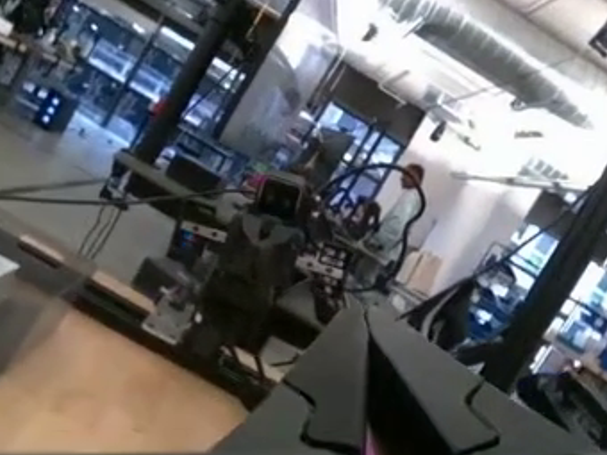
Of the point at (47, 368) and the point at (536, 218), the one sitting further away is the point at (536, 218).
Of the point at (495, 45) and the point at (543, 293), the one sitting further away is the point at (495, 45).
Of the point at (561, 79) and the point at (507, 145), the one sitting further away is the point at (507, 145).
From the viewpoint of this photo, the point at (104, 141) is 5.39 m away.
